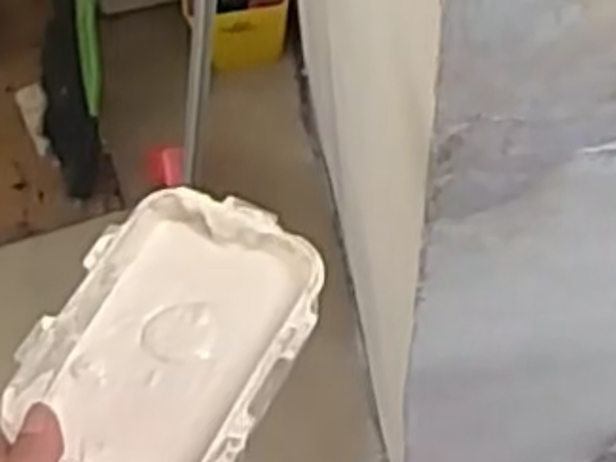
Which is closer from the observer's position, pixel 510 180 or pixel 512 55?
pixel 512 55

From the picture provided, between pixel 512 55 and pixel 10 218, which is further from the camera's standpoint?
pixel 10 218

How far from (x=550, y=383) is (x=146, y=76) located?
916mm

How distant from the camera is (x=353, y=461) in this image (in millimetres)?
1555

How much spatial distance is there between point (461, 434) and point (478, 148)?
52.9 centimetres

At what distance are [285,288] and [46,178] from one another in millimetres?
1277

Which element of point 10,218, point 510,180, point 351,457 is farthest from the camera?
point 10,218

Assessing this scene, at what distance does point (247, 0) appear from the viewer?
1680 mm

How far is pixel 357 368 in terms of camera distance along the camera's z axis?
5.183 feet

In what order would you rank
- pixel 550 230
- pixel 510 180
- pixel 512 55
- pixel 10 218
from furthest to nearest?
pixel 10 218 → pixel 550 230 → pixel 510 180 → pixel 512 55

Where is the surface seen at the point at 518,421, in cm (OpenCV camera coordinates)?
(19.6, 17.7, 112.1)

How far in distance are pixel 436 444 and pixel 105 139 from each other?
2.773ft

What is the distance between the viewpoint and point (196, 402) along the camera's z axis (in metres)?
0.525

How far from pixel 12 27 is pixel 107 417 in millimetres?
1422

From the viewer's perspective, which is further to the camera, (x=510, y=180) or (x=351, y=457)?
(x=351, y=457)

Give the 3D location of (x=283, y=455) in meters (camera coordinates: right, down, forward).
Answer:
(-0.032, 0.291, 1.572)

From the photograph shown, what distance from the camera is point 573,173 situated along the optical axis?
0.671 metres

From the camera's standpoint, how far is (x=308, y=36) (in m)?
1.770

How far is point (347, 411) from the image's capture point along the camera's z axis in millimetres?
1568

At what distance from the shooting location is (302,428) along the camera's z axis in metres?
1.574

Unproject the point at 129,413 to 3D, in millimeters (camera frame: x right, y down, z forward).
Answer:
(-77, 79, 527)

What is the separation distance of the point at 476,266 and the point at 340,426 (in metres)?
0.829

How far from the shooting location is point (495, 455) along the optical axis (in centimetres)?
116.5
